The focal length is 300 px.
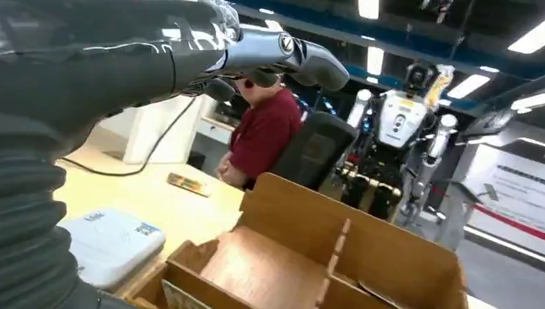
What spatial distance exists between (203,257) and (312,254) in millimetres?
104

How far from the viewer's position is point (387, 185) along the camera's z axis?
2065 millimetres

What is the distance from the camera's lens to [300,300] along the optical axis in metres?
0.23

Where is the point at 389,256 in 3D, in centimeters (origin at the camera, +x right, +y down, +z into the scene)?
(10.4, 9.0, 26.3)

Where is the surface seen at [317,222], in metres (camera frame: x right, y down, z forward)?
(0.042, 0.063, 0.280)

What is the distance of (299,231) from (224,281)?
8.6cm

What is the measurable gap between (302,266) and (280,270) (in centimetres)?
2.3

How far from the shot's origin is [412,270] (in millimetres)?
258

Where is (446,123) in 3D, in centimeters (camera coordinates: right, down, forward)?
(103.3, -18.2, 176.5)

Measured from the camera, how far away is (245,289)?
0.23m

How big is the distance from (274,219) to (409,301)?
0.456 feet

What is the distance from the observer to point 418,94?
186.8 centimetres

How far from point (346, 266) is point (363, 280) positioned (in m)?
0.02

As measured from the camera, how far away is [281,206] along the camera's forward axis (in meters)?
0.29

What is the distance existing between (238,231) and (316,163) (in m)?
0.72

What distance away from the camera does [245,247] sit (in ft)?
0.91

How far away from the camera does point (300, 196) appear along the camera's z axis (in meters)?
0.28

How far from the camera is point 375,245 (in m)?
0.27
